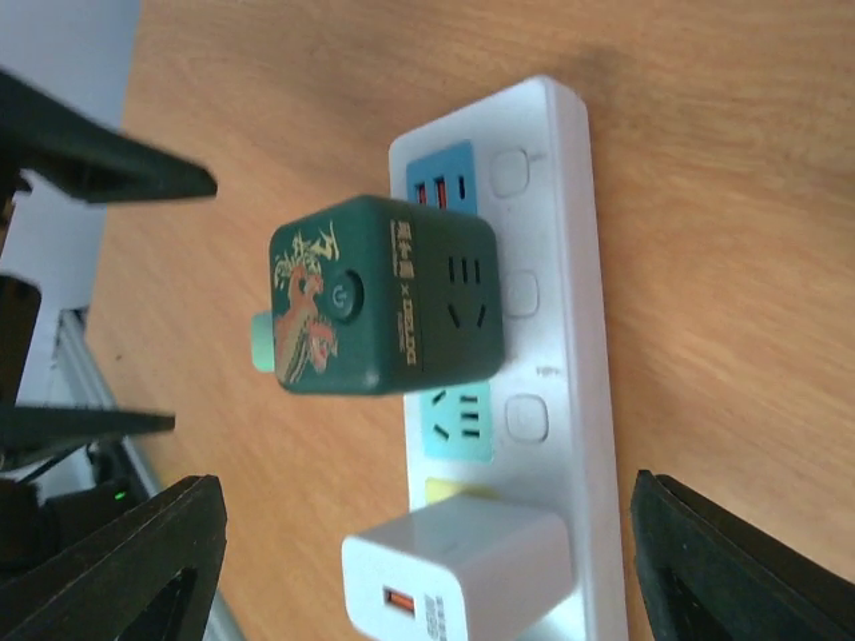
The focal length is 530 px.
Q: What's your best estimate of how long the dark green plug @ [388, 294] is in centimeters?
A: approximately 7.5 centimetres
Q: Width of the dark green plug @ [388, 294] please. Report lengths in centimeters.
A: approximately 5.3 centimetres
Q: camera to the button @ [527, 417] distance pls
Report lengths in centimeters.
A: approximately 17.5 centimetres
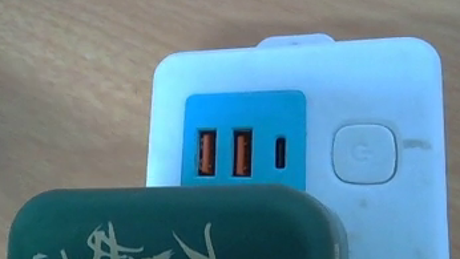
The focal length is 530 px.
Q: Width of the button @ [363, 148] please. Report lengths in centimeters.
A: approximately 1.5 centimetres
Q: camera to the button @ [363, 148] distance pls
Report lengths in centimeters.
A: approximately 13.0 centimetres
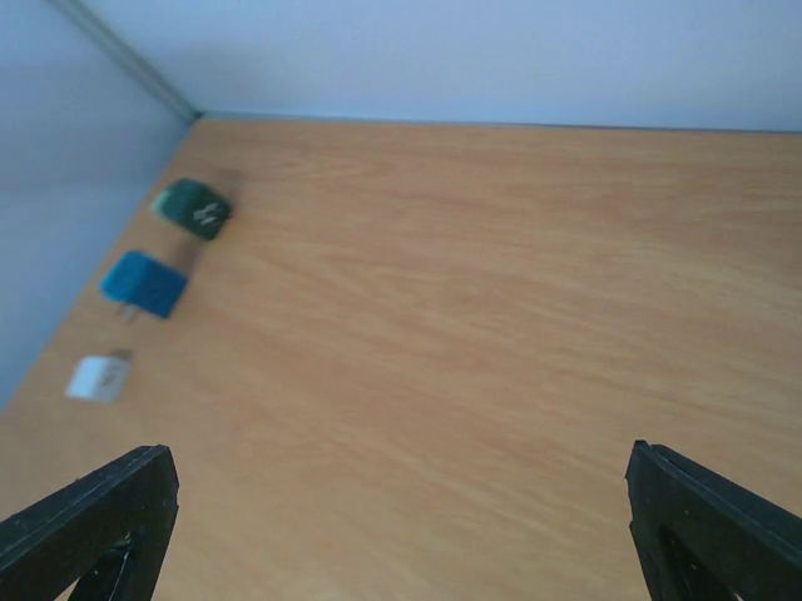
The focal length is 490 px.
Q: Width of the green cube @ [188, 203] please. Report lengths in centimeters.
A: approximately 5.7 centimetres
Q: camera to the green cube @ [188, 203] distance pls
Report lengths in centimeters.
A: approximately 57.6 centimetres
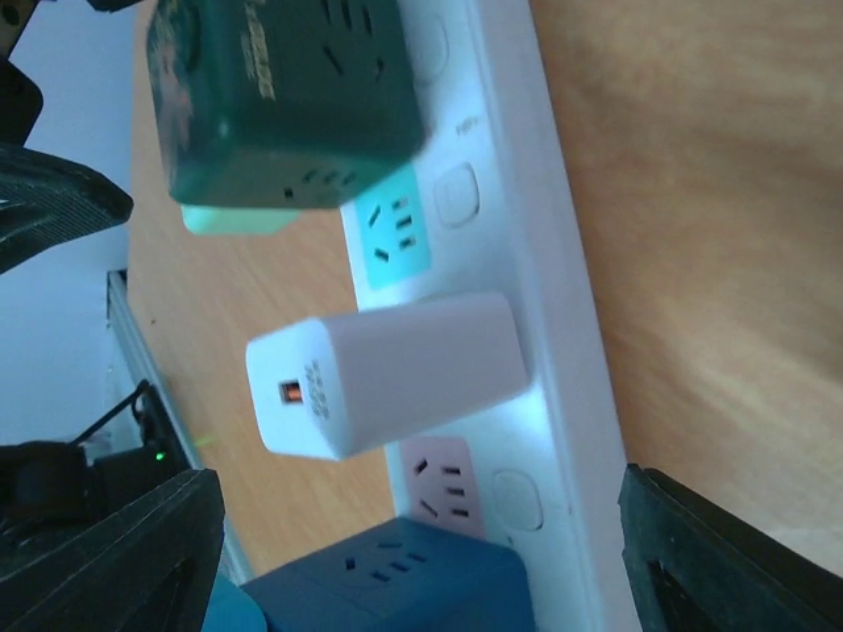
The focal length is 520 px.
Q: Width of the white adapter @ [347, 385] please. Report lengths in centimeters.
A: approximately 2.8 centimetres
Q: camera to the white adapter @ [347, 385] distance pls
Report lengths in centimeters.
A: approximately 10.2 centimetres
